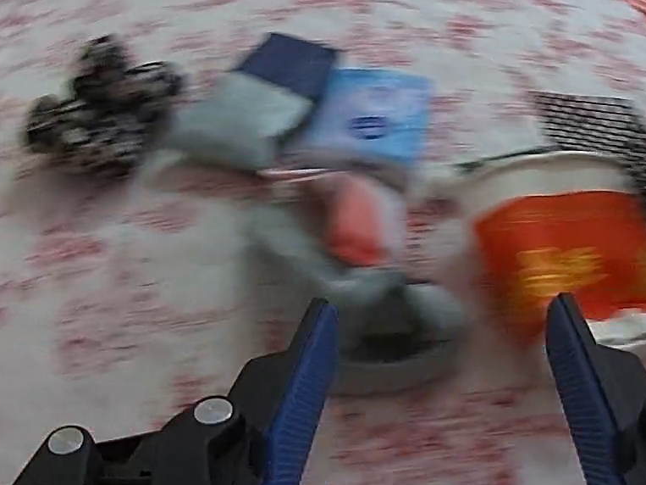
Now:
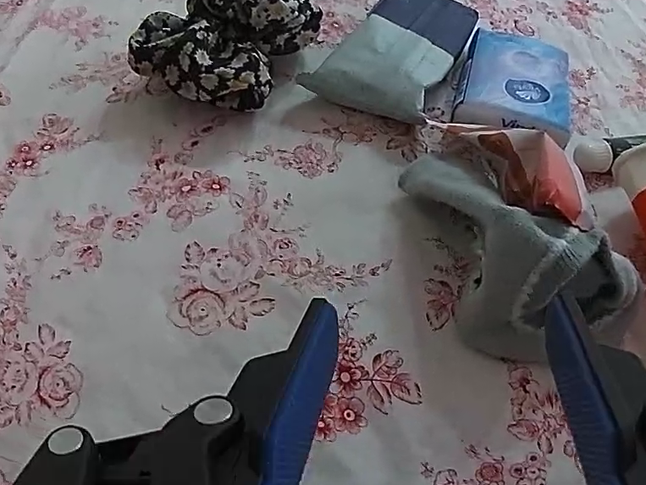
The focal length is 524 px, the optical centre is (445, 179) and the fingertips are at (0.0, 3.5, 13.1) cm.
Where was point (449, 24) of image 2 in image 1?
[306, 70]
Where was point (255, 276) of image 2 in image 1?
[121, 326]
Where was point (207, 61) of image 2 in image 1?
[82, 137]
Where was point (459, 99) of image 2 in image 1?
[308, 144]
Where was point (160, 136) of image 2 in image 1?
[54, 207]
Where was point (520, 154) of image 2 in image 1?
[327, 199]
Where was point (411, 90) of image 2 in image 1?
[255, 143]
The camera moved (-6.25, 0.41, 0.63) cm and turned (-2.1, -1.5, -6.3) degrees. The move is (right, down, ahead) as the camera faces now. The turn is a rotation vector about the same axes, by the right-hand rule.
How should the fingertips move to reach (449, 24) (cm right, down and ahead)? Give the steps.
In image 1: (306, 70)
Lens distortion: small
With the camera's turn undone = (306, 70) rotated by (2.1, 1.5, 6.3) degrees = (333, 37)
Disparity in x = 333 − 449 = -116 px
Pixels from centre = 333 − 445 = -112 px
Depth = (focal length × move right − pixels from centre × move ahead) ÷ disparity = (524 × (-6.25) − (-112) × 0.63) ÷ (-116) = (-3275 − (-70.56)) ÷ (-116) = -3204.44 ÷ (-116) = 27.6 cm
Right of the camera ≈ 0.2 cm
Down from the camera ≈ -8.5 cm
Offset = (right, down, depth) − fingertips = (0.2, -8.5, 27.6) − (0.0, 3.5, 13.1) = (0.2, -12.0, 14.5) cm
Would the fingertips close on that exact spot? no
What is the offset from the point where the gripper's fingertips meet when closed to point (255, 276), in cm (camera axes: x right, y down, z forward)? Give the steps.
In image 1: (121, 326)
Lens distortion: too large to triangulate
Estimated depth ≈ 16.7 cm
Right of the camera ≈ -6.4 cm
Down from the camera ≈ 3.3 cm
Offset = (right, down, depth) − fingertips = (-6.4, 3.3, 16.7) − (0.0, 3.5, 13.1) = (-6.4, -0.2, 3.6) cm
Would the fingertips close on that exact spot? no
